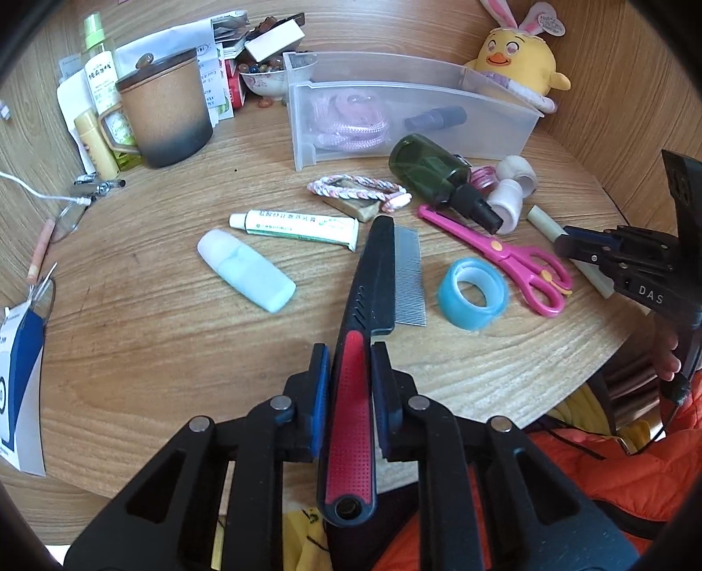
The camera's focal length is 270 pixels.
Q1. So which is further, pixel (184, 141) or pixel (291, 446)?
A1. pixel (184, 141)

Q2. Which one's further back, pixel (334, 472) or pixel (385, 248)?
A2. pixel (385, 248)

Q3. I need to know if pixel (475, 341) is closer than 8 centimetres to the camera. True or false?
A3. false

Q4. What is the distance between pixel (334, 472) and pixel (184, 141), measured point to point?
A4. 29.4 centimetres

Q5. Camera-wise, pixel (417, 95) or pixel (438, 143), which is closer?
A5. pixel (417, 95)

